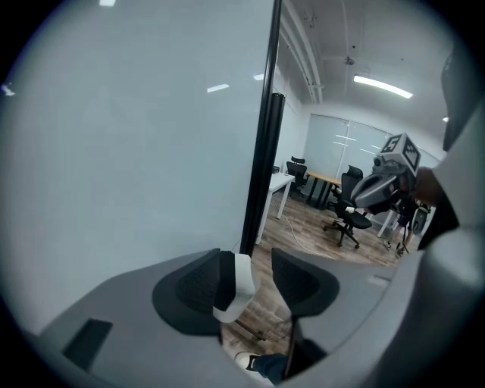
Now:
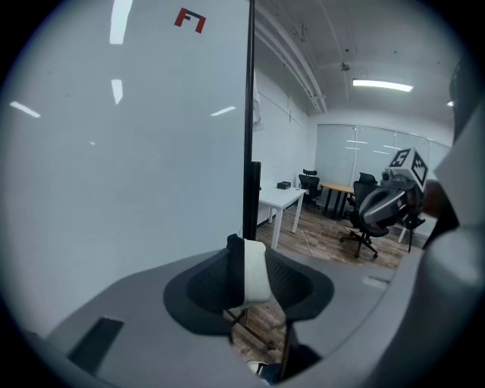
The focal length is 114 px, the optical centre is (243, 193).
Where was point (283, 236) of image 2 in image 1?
[268, 221]
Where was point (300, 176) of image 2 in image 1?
[288, 163]
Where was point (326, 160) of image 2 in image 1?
[315, 150]
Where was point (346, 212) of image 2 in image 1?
[329, 203]
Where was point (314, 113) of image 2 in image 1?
[308, 101]
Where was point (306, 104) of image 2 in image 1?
[302, 92]
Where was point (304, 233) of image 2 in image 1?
[288, 220]
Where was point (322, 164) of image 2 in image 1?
[311, 153]
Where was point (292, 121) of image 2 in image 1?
[286, 106]
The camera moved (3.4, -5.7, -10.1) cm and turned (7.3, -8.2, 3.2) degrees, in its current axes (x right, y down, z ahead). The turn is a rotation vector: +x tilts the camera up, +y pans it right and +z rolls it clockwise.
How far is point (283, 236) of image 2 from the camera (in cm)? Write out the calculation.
Same point in image 1: (268, 221)
Lens distortion: small
With the camera's turn undone = (268, 221) rotated by (-7.3, 8.2, -3.2) degrees = (289, 237)
Disparity in x = 289 - 283 = 6 px, too small to triangulate
Depth by eye ≈ 181.3 cm
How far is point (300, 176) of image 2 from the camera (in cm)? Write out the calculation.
Same point in image 1: (288, 163)
Lens distortion: small
With the camera's turn undone = (288, 163) rotated by (-7.3, 8.2, -3.2) degrees = (305, 174)
Disparity in x = 305 - 300 = 5 px, too small to triangulate
Depth by eye ≈ 286.3 cm
